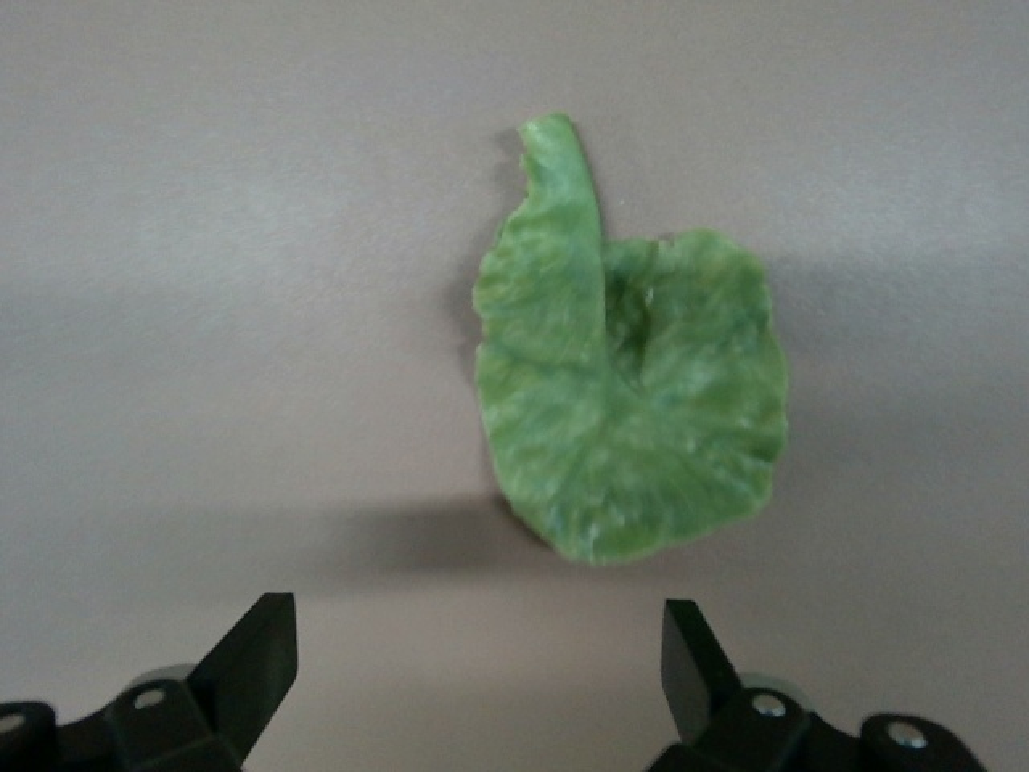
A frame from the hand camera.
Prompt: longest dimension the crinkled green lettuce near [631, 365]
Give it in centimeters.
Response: 14.8 centimeters.

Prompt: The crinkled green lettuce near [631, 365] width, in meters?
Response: 0.101 meters.

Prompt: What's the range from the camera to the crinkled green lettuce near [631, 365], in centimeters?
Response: 21.5 centimeters.

